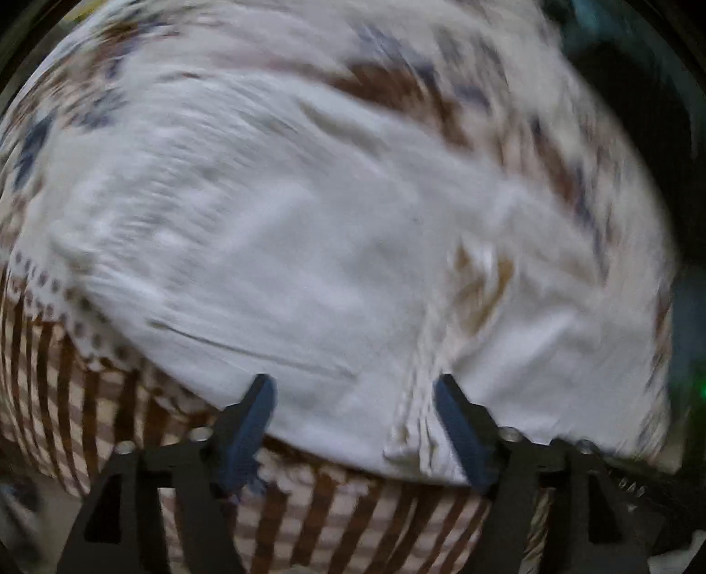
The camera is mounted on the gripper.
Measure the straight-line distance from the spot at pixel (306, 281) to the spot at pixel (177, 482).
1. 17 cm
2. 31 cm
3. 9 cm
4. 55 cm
3
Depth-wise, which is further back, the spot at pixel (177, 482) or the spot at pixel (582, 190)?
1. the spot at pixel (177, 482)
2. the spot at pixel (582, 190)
2
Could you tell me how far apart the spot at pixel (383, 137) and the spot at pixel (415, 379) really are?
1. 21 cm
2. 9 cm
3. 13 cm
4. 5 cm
3
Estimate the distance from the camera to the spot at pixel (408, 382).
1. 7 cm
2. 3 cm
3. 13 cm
3
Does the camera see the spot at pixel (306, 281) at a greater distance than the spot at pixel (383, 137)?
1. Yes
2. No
2
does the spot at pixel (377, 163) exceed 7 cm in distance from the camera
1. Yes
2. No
1
